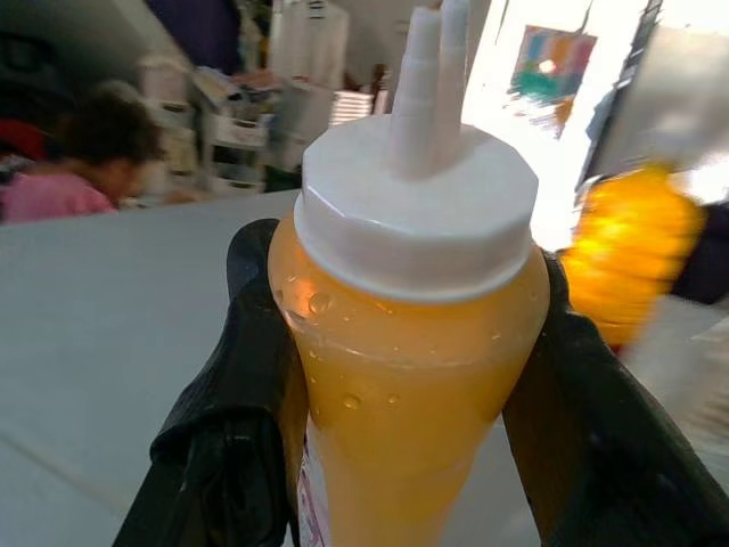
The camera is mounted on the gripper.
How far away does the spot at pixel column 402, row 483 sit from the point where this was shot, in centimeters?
around 8.3 cm

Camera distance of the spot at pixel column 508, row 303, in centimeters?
around 6.5 cm

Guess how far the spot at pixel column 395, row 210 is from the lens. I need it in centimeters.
around 5.7 cm

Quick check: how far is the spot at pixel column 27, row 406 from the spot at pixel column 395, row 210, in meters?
around 0.237 m

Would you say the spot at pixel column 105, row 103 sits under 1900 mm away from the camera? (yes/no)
yes

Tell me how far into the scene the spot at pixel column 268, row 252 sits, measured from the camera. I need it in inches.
around 2.9 in

